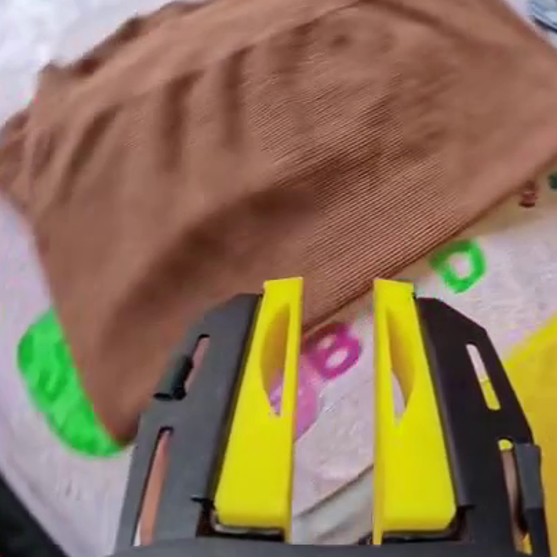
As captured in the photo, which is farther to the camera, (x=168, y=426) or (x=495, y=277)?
(x=495, y=277)

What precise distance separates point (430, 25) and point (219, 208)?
248 millimetres

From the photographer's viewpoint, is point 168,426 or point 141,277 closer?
point 168,426

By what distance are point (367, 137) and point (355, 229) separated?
2.89 inches

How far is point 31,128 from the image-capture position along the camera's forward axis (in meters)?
0.28

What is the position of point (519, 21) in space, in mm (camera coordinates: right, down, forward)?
(240, -270, 302)

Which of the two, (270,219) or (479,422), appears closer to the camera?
(479,422)

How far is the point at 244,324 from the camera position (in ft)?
0.34

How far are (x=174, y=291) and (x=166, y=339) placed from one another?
0.04m

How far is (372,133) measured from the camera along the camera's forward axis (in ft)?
0.93

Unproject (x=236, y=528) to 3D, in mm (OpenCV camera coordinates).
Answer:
(-8, 45, 62)

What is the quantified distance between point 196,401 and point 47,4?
47.4 centimetres

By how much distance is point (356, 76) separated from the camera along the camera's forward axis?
0.28 meters

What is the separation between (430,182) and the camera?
285mm

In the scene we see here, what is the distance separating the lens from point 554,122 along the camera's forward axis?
27.8 cm

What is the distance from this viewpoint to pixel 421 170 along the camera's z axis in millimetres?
285

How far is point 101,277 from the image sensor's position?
273mm

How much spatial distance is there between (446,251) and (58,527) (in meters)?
0.42

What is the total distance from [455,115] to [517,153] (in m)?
0.06

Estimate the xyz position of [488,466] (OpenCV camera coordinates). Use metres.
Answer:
(0.041, 0.037, 0.064)

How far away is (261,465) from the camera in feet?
0.23
